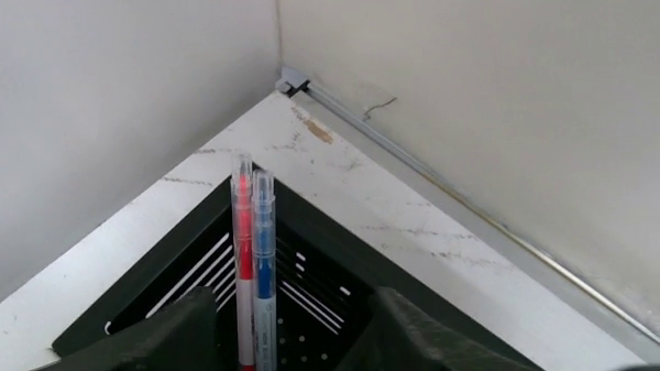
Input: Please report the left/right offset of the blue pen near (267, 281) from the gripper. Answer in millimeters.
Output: For the blue pen near (267, 281): 11 mm left.
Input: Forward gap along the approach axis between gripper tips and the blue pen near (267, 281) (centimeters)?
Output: 1.7 cm forward.
